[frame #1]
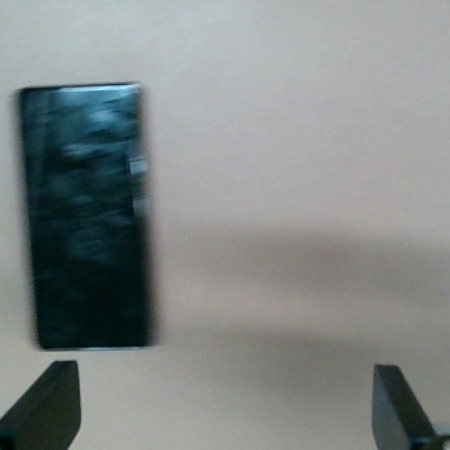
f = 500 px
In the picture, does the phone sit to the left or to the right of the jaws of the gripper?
left
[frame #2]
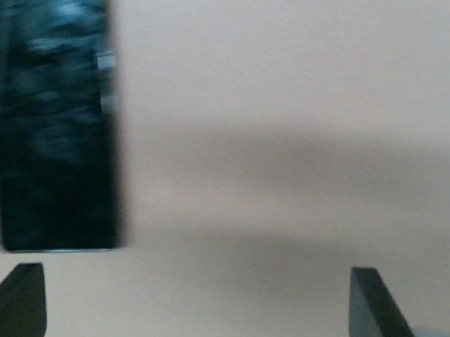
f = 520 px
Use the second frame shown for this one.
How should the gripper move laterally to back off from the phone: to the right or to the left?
right
